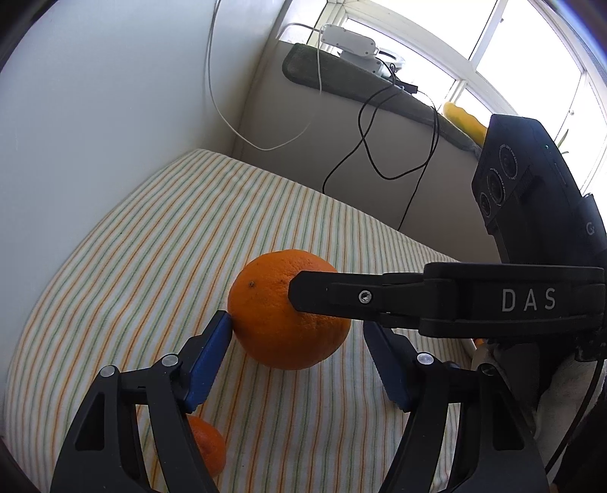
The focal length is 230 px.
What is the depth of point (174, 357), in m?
0.070
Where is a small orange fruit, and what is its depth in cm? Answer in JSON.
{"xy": [279, 336], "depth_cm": 10.4}
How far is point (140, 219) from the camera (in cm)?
17.4
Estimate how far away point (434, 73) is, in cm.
76.6
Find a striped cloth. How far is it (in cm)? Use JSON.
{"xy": [144, 283], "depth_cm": 14.2}
